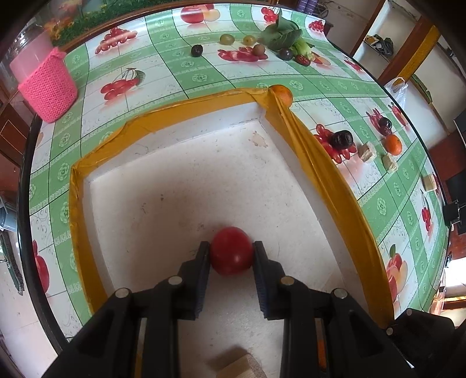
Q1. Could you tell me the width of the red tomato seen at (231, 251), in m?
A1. 0.027

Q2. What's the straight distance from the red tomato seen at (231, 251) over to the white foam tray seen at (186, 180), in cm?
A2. 7.1

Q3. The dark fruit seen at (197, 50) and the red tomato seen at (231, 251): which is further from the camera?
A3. dark fruit

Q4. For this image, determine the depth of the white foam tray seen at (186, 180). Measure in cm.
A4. 14.2

